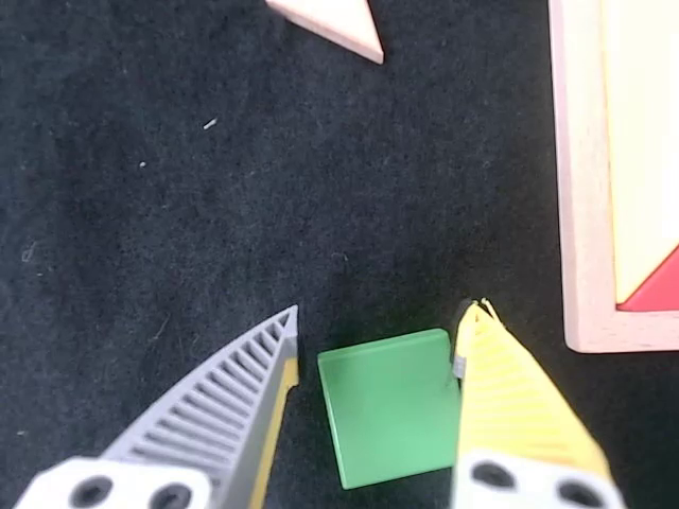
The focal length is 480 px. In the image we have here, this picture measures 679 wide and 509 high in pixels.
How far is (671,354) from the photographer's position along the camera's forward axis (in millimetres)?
131

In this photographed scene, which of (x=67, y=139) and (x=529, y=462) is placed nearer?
(x=529, y=462)

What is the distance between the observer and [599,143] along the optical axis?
0.413ft

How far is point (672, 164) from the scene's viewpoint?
127 millimetres

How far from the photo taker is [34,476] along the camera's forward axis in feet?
0.46

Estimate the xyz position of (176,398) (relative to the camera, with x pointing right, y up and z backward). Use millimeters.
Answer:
(-28, -28, -90)

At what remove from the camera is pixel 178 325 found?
0.14m

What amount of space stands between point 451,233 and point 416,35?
2.13 inches

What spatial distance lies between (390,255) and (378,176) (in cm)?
2.2

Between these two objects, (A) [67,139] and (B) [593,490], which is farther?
(A) [67,139]

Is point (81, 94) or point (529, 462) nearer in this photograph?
point (529, 462)

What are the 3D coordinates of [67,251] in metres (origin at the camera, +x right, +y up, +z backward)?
(-0.073, -0.001, -0.136)

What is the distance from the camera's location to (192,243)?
0.444 ft

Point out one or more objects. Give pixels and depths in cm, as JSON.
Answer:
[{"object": "green wooden square", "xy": [389, 402], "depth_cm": 12.4}, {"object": "pale wooden triangle", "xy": [328, 20], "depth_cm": 12.5}]

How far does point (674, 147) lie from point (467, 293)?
66 mm

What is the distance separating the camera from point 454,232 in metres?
0.13

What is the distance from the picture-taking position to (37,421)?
0.14 metres

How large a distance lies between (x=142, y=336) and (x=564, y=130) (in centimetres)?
12.7
